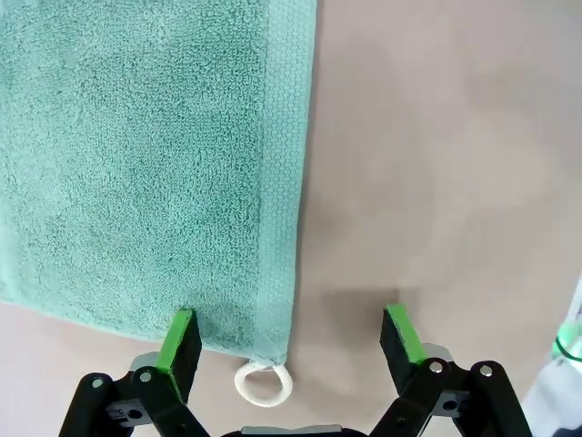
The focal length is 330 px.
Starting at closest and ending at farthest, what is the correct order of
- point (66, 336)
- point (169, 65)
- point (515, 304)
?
1. point (169, 65)
2. point (515, 304)
3. point (66, 336)

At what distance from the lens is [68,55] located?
0.367ft

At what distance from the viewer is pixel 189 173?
0.419ft

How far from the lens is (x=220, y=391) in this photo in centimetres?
16.5

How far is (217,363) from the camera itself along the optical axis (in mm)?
159

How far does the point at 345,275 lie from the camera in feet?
0.454

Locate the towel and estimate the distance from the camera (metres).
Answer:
(145, 165), 0.127 metres

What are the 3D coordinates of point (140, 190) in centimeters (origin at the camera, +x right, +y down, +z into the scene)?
(-6.4, -1.4, 13.1)

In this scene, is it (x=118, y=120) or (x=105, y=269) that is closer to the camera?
(x=118, y=120)

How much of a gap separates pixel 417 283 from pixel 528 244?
6.0 cm

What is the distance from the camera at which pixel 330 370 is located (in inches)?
6.15

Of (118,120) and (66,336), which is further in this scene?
(66,336)

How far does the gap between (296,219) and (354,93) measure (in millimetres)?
54

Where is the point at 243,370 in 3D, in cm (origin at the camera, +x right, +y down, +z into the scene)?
(-2.4, 7.5, 15.7)

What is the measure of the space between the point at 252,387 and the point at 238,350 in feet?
0.090

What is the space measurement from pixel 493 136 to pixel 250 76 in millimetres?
101

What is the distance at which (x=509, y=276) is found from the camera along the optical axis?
0.442 feet

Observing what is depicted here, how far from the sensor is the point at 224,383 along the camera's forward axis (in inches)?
6.43
